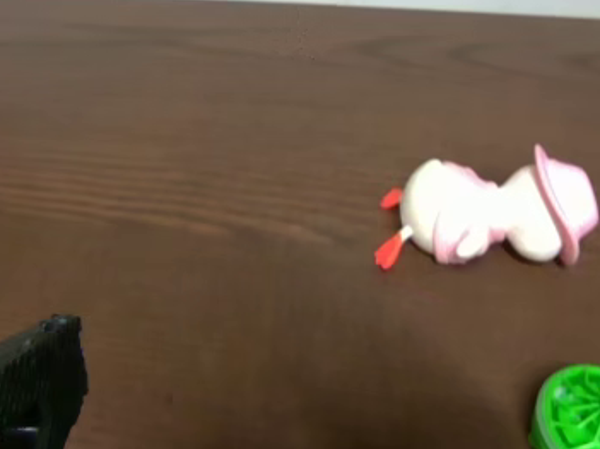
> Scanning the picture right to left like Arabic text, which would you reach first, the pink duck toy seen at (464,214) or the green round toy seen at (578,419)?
the green round toy
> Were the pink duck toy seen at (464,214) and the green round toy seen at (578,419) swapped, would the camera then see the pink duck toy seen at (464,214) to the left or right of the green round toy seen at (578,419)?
right
